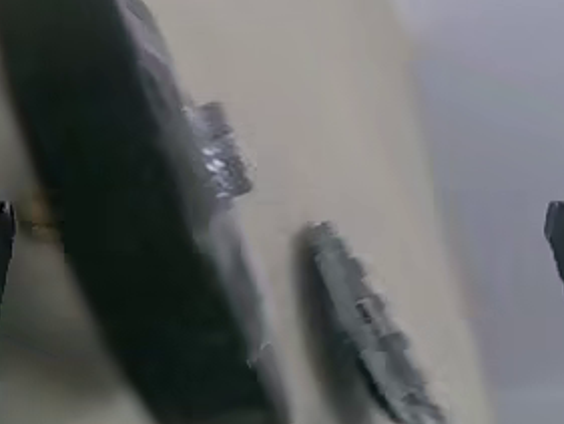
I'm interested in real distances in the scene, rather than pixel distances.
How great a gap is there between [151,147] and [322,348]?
0.16 meters

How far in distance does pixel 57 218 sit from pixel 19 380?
26 mm

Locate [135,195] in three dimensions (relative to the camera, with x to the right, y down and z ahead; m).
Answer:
(-0.017, -0.002, 0.089)

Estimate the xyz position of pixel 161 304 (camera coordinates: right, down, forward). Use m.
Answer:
(-0.014, 0.011, 0.092)

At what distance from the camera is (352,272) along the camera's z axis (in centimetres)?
24.9

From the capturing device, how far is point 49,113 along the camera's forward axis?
8.8 centimetres

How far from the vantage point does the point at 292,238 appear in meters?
0.24

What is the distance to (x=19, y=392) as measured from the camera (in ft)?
0.33

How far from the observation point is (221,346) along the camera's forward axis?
0.10 meters

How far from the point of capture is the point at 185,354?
0.10 metres

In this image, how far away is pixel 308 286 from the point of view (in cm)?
24.5

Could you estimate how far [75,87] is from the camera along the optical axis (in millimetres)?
88

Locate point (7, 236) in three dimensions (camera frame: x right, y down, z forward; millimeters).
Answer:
(-36, 3, 100)

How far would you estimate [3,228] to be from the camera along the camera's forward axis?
97 mm
